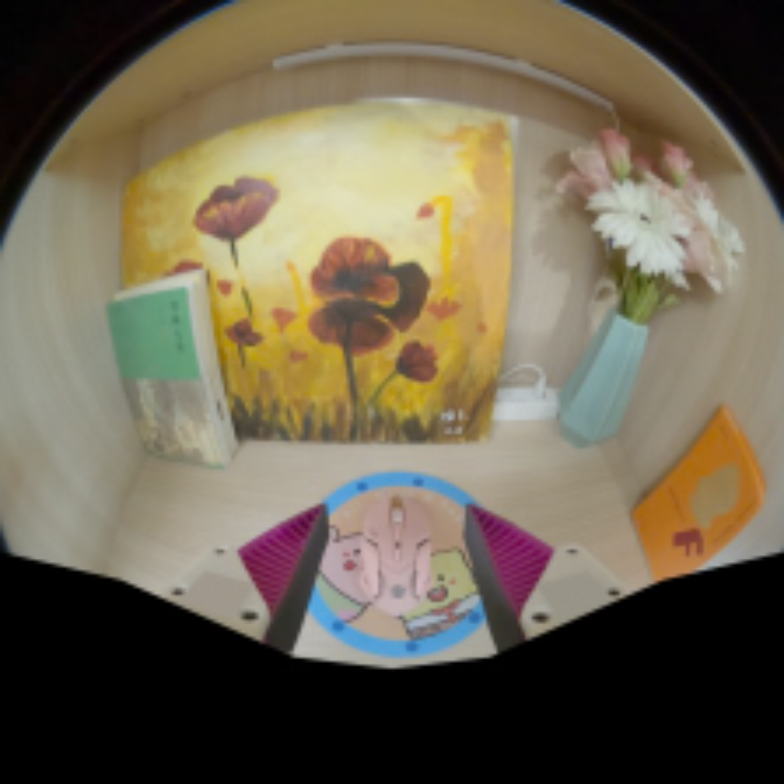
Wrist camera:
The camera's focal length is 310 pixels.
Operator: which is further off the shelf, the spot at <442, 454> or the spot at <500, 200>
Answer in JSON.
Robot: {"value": "spot at <500, 200>"}
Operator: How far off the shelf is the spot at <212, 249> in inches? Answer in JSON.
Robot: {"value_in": 9.9}
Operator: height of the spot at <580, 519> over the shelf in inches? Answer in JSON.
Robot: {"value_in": 0.0}
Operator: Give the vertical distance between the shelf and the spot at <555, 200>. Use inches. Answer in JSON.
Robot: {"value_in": 12.0}
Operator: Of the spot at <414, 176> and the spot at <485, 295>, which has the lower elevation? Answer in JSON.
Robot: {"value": "spot at <485, 295>"}
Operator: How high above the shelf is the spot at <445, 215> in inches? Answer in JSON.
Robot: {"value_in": 10.6}
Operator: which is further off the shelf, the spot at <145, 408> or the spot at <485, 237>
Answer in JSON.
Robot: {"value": "spot at <485, 237>"}
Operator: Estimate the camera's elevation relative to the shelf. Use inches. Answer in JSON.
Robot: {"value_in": 12.1}
